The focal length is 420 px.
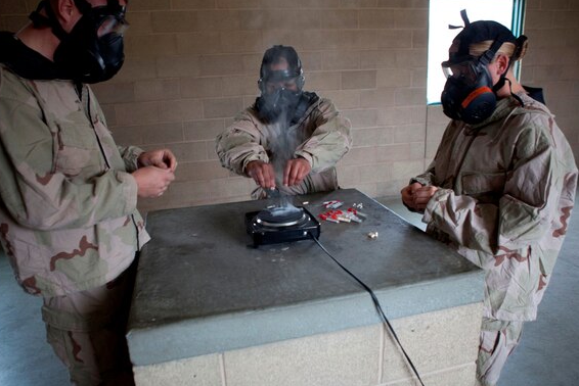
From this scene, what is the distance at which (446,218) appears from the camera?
4.17 ft

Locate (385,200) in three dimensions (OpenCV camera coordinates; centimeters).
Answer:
(106, 9, 461)

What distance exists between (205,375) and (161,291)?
234mm

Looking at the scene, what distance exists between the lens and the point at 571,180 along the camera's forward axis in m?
1.32

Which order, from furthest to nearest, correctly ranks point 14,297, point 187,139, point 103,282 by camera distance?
point 187,139 > point 14,297 > point 103,282

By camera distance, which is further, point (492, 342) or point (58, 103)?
point (492, 342)

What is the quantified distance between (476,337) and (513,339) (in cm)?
39

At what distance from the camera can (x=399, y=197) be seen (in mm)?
4691

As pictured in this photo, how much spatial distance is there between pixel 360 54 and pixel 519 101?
3086 mm

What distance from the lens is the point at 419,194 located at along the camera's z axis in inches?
52.7

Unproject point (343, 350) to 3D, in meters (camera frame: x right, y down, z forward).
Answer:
(0.13, 0.39, 1.02)

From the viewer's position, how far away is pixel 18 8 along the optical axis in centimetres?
346

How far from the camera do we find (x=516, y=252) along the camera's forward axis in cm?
131

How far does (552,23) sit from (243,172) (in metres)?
4.81

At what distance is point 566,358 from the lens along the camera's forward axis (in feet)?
6.75

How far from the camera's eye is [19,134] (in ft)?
3.30

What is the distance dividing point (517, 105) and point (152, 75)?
3.25m

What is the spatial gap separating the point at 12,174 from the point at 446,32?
14.8 ft

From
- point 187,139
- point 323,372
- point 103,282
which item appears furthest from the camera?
point 187,139

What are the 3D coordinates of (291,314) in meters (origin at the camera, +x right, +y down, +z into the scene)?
(0.00, 0.28, 0.94)

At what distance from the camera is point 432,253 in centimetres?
120

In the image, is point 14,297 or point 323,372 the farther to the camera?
point 14,297

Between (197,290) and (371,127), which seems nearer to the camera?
(197,290)
